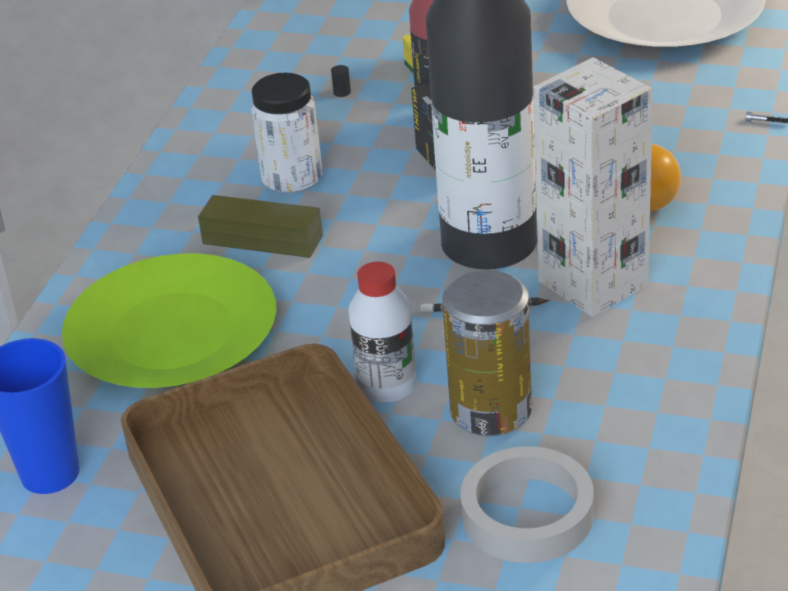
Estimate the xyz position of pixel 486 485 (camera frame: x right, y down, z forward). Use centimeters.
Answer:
(7.0, 14.5, 131.1)

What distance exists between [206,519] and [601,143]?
43.1cm

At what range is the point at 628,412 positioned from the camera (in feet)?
4.524

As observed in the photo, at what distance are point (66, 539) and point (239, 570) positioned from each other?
0.470 ft

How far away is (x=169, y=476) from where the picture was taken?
4.444ft

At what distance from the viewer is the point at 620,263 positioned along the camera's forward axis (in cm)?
146.5

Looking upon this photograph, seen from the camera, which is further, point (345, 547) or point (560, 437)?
point (560, 437)

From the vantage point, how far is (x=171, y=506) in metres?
1.327

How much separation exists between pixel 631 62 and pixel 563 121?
1.475 ft

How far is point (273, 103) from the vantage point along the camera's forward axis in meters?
1.597

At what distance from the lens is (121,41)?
11.981 ft

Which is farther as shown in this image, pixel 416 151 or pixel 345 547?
pixel 416 151

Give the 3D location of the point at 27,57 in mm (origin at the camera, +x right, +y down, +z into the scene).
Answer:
(-773, -501, 3625)

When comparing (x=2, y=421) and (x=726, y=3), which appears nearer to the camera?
(x=2, y=421)

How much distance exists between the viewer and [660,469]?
1325mm

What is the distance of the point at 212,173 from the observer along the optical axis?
66.92 inches

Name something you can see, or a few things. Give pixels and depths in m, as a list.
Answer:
- bolt (764, 118): 1.695 m
- bottle (382, 335): 1.367 m

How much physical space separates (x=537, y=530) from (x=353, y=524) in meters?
0.143
